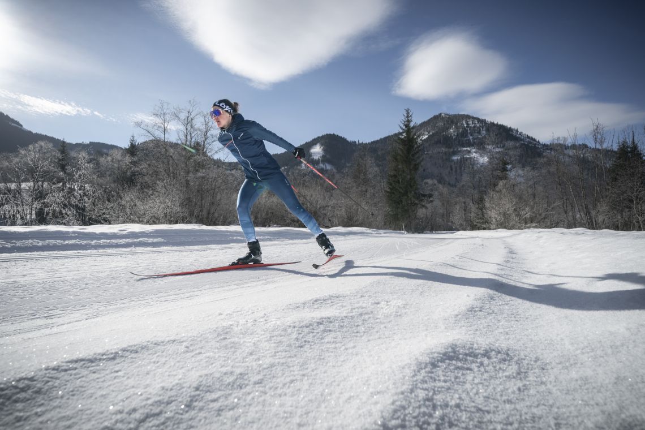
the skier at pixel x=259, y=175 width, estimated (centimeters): 78.4
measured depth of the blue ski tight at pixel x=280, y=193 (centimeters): 312.6
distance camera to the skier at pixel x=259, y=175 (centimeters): 309.8
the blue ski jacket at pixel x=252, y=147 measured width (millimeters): 446
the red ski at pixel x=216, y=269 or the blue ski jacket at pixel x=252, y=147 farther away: blue ski jacket
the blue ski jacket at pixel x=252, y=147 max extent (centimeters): 69.9
